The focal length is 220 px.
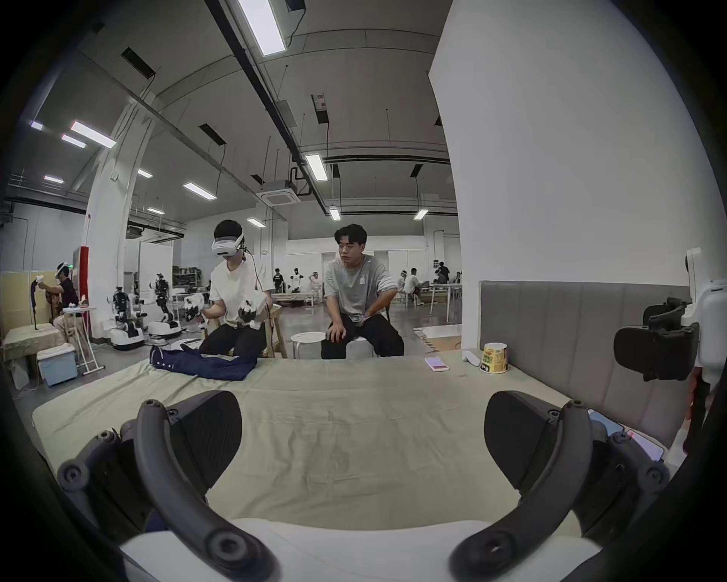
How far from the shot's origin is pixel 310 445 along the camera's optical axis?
42.4cm

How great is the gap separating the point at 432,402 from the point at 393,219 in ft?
26.96

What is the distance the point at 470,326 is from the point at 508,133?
124.1 cm

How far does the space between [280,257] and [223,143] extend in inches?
188.69

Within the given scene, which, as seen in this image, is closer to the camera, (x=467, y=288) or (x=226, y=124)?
(x=467, y=288)

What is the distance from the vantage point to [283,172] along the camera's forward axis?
6.47 meters

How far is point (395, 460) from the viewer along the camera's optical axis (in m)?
0.38

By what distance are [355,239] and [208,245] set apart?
362.77 inches

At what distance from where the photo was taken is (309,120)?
4404 mm

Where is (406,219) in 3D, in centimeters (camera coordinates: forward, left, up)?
(811.6, -168.1, 287.0)

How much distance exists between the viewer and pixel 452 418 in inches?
20.15

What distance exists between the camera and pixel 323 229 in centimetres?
815.6

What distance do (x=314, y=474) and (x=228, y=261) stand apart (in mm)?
1320

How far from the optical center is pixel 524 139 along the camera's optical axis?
0.63 metres

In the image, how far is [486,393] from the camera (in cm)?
60.9

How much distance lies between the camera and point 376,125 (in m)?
4.64

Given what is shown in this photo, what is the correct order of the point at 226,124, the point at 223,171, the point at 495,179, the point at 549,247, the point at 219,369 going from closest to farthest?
the point at 549,247 → the point at 219,369 → the point at 495,179 → the point at 226,124 → the point at 223,171

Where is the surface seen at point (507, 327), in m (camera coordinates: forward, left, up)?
(0.830, -0.651, -0.163)

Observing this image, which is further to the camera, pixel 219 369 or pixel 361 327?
pixel 361 327

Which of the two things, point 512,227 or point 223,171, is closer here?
point 512,227

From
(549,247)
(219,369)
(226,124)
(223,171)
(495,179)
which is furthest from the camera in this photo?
(223,171)

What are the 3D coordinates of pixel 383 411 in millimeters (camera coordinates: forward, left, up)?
(580, -58, -359)

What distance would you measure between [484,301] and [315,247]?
7789 millimetres
